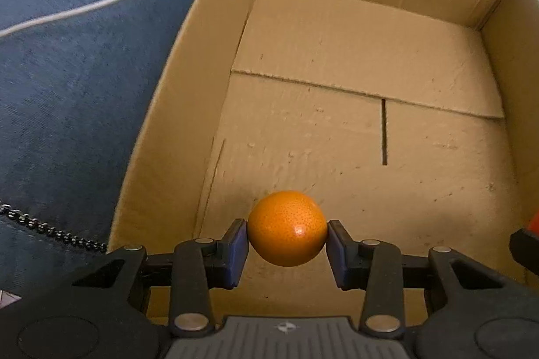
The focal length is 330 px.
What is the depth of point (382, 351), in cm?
5.1
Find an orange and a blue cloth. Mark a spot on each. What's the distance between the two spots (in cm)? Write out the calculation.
Orange: at (287, 226), depth ≈ 13.1 cm
Blue cloth: at (48, 106), depth ≈ 13.6 cm
Offset across the image ≈ 13.7 cm
Depth offset = 13.6 − 13.1 = 0.5 cm
Distance = √(offset across the image² + depth offset²) = √(13.7² + 0.5²) = 13.7 cm
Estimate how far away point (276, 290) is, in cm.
20.1
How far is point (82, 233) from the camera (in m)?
0.153
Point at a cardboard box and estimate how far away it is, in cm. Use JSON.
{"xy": [377, 68], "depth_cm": 28.8}
